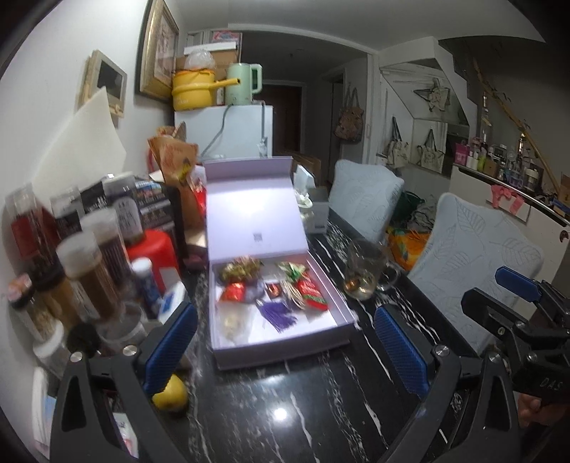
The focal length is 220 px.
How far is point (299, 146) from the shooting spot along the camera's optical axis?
3.841 meters

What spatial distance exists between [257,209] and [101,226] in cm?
35.5

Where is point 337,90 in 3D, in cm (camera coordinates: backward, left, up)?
(-258.0, -77.9, 218.8)

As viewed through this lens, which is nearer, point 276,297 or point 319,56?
point 276,297

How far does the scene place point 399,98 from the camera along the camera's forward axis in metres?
1.688

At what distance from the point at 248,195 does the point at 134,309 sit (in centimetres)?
37.1

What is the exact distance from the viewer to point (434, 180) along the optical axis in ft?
6.077

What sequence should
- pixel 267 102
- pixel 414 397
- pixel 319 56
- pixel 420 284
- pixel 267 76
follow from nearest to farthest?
pixel 414 397
pixel 420 284
pixel 319 56
pixel 267 76
pixel 267 102

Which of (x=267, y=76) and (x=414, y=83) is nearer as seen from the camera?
(x=414, y=83)

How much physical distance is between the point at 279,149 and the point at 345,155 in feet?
5.624

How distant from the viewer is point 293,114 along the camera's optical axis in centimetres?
352.3

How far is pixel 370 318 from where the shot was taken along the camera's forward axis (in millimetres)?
387

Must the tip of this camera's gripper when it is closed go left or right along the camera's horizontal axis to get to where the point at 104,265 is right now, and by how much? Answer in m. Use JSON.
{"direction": "left", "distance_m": 0.223}

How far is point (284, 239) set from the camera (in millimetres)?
497

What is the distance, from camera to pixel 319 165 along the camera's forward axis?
1300 mm

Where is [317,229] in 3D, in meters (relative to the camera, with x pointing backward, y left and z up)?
(-0.701, -0.109, 0.038)

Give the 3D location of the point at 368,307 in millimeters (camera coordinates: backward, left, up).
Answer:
(-415, -176, -138)

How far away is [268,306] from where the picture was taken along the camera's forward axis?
40.4cm

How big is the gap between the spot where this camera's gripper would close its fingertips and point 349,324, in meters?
0.232

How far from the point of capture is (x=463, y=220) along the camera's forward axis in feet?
1.765

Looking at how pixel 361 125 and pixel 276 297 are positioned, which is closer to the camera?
pixel 276 297

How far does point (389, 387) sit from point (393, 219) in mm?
2143

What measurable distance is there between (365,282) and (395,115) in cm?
217.7

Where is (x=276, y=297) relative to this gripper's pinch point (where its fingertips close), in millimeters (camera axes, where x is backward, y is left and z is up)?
(-303, 15, -80)

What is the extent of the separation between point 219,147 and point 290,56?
1988 mm

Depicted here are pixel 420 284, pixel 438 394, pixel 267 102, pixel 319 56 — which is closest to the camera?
pixel 438 394

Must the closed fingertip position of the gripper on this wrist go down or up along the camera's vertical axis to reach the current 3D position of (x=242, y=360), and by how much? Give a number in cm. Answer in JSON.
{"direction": "down", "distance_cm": 14.3}
